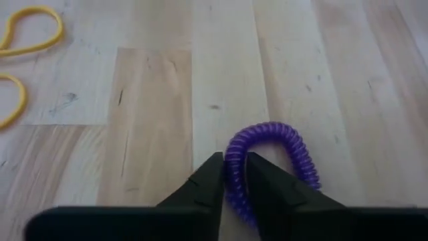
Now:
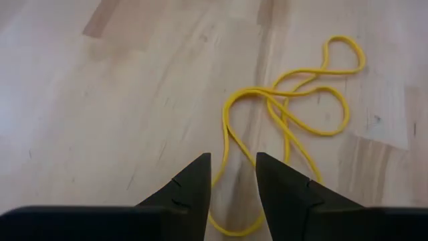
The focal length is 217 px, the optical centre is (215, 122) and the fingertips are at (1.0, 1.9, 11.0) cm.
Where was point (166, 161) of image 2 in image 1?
out of view
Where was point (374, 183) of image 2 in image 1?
[48, 180]
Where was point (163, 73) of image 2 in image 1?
out of view
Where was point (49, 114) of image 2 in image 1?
out of view
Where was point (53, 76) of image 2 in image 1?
out of view
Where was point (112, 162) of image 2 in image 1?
out of view
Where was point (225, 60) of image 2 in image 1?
out of view
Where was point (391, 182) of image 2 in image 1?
[73, 171]
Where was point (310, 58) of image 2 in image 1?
out of view
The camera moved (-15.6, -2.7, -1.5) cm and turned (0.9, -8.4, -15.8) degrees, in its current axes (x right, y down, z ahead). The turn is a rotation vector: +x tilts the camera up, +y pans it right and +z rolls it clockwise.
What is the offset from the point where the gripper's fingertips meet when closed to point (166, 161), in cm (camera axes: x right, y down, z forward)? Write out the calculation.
Same point in image 1: out of view, so can't triangulate
Estimated depth: about 11.6 cm
Right of the camera = (x - centre x) * depth / focal length = (166 - 215) * 11.6 / 217 = -2.6 cm
Down from the camera = (y - centre y) * depth / focal length = (161 - 122) * 11.6 / 217 = 2.1 cm
Offset = (right, down, depth) - fingertips = (-2.6, 2.1, 11.6) - (1.0, 1.9, 11.0) = (-3.6, 0.2, 0.6) cm
Is that point where the fingertips would close? maybe
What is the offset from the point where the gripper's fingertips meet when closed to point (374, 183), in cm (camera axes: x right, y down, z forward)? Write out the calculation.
Same point in image 1: (48, 180)
Lens distortion: small
With the camera's turn undone = (48, 180) rotated by (-0.9, 8.4, 15.8) degrees = (85, 139)
Disparity in x = 85 - 374 = -289 px
Pixels from centre = 85 - 215 = -130 px
Depth = (focal length * move right - pixels from centre * move ahead) / disparity = (217 * (-15.6) - (-130) * (-1.5)) / (-289) = (-3385.2 - 195) / (-289) = -3580.2 / (-289) = 12.4 cm
Right of the camera = (x - centre x) * depth / focal length = (374 - 215) * 12.4 / 217 = 9.1 cm
Down from the camera = (y - centre y) * depth / focal length = (183 - 122) * 12.4 / 217 = 3.5 cm
Offset = (right, down, depth) - fingertips = (9.1, 3.5, 12.4) - (1.0, 1.9, 11.0) = (8.1, 1.6, 1.4) cm
Is that point where the fingertips would close? no
